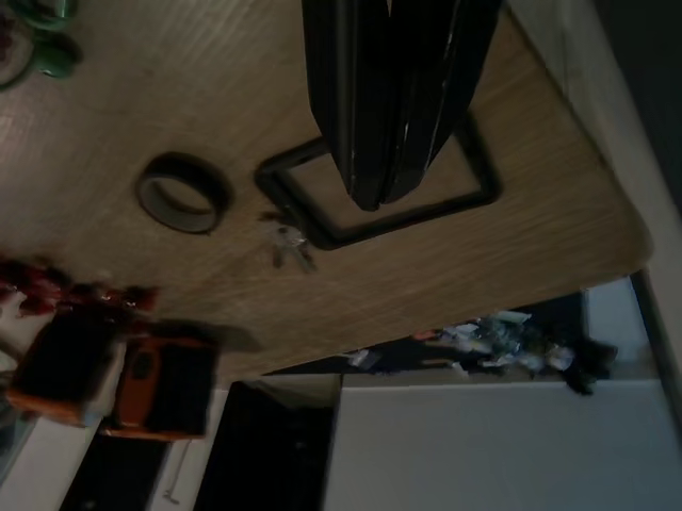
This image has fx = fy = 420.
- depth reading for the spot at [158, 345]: 15.8 inches
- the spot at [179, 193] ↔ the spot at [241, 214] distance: 1.5 inches
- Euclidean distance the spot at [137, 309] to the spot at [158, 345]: 2.2 inches
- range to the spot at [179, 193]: 9.8 inches
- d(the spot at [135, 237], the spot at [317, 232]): 5.5 inches
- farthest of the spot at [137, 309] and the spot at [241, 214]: The spot at [137, 309]
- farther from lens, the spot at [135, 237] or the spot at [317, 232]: The spot at [135, 237]
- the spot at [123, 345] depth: 16.8 inches
